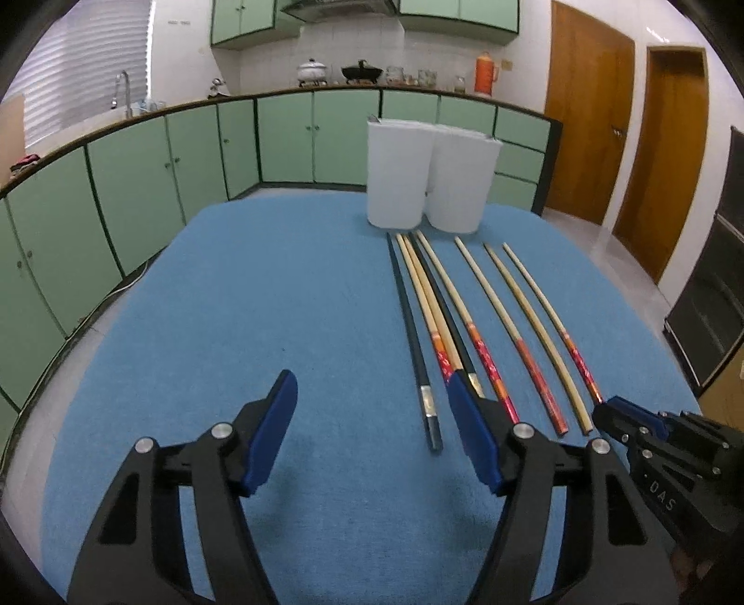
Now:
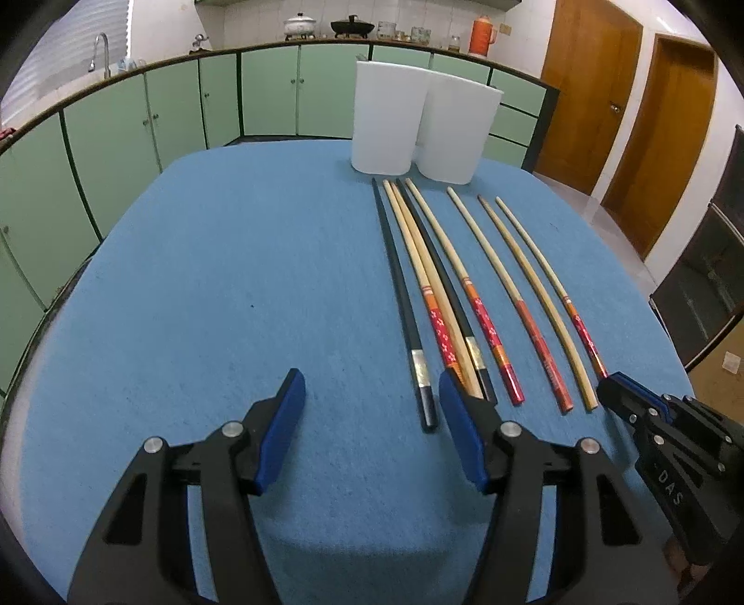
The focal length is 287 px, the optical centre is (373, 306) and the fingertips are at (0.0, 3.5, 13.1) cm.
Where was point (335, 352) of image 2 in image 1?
[354, 387]
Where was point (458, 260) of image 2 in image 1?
[464, 306]
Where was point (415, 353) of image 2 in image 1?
[423, 388]
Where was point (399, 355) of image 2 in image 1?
[410, 391]
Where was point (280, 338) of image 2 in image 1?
[303, 371]
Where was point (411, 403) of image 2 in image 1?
[420, 430]
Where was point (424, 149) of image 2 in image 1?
[433, 200]
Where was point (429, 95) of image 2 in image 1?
[435, 152]
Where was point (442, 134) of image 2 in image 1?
[449, 187]
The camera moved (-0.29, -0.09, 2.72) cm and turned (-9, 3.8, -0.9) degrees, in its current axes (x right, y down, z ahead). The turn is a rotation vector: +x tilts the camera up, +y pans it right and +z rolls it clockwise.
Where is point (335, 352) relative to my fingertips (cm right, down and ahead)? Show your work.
Same point in image 1: (354, 387)
Lens distortion: too large to triangulate
Estimated depth ≈ 14.3 cm
Right of the camera = (x - centre x) · depth / focal length = (335 - 373) · 14.3 / 287 = -1.9 cm
Down from the camera = (y - centre y) · depth / focal length = (352 - 306) · 14.3 / 287 = 2.3 cm
From the fingertips = (right, down, depth) - fingertips = (-1.9, 2.3, 14.3) - (0.0, 3.5, 13.1) = (-1.9, -1.2, 1.2) cm
Would the fingertips close on that exact spot? no
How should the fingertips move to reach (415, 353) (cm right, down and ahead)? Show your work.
Same point in image 1: (423, 388)
Lens distortion: too large to triangulate
Estimated depth ≈ 14.2 cm
Right of the camera = (x - centre x) · depth / focal length = (415 - 373) · 14.2 / 287 = 2.1 cm
Down from the camera = (y - centre y) · depth / focal length = (353 - 306) · 14.2 / 287 = 2.3 cm
From the fingertips = (right, down, depth) - fingertips = (2.1, 2.3, 14.2) - (0.0, 3.5, 13.1) = (2.1, -1.2, 1.1) cm
Would the fingertips close on that exact spot? maybe
